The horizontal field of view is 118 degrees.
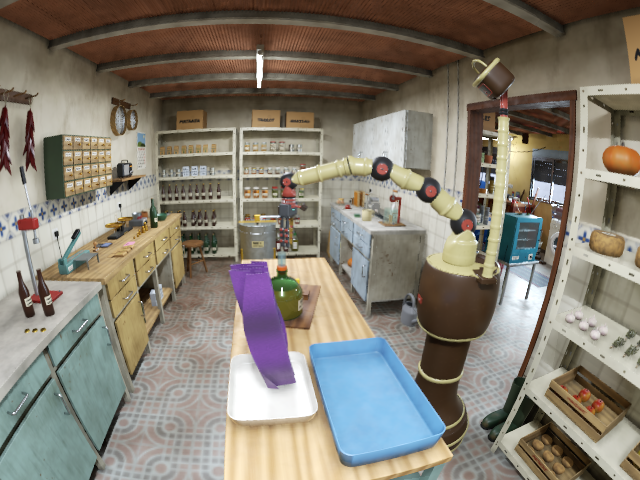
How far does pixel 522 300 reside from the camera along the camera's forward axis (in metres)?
3.37

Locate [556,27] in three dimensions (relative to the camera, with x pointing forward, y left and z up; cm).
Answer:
(109.3, -132.4, 118.9)

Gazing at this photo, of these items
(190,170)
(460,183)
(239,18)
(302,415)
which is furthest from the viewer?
(190,170)

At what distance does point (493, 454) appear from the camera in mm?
1348

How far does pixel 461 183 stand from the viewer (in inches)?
94.15

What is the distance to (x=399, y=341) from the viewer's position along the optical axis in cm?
265.2

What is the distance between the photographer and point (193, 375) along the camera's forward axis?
2.07m

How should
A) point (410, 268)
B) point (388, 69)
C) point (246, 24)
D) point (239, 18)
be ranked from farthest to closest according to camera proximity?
point (410, 268) > point (388, 69) > point (246, 24) > point (239, 18)

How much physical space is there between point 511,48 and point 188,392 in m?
3.30

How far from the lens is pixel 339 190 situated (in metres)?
5.01

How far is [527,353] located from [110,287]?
2694 mm

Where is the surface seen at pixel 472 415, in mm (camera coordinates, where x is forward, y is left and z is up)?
(1699, -1030, -1185)

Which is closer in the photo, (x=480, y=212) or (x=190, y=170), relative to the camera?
(x=480, y=212)

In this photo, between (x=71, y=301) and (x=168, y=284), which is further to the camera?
(x=168, y=284)

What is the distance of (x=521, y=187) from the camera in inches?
236.83

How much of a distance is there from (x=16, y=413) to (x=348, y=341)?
1290mm

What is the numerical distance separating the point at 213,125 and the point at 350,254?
9.264ft

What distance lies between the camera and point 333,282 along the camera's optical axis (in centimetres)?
180.3

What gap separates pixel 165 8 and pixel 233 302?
285.7cm

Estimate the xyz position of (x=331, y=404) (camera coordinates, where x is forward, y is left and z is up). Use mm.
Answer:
(857, -35, -500)

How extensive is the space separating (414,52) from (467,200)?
1321 mm

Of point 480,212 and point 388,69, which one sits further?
point 480,212

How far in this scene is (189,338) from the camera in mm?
2549
